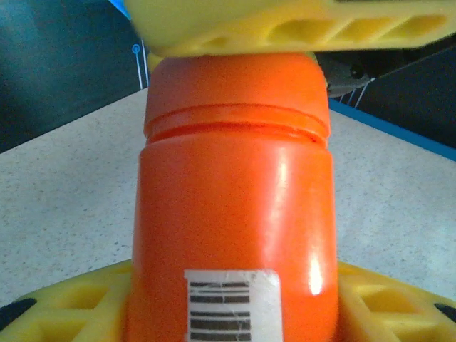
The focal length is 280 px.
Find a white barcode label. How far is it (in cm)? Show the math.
Pixel: (235, 306)
Edges: (188, 306), (281, 306)
Apparent size = 281 - 188 = 93 px
Actual size: about 1.7 cm
Distance = focal length * actual size / apparent size = 280 * 1.7 / 93 = 5.1 cm
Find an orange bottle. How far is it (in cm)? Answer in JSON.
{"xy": [235, 260], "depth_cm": 5.0}
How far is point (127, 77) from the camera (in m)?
0.55
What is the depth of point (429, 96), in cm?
54.0
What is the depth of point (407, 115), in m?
0.58
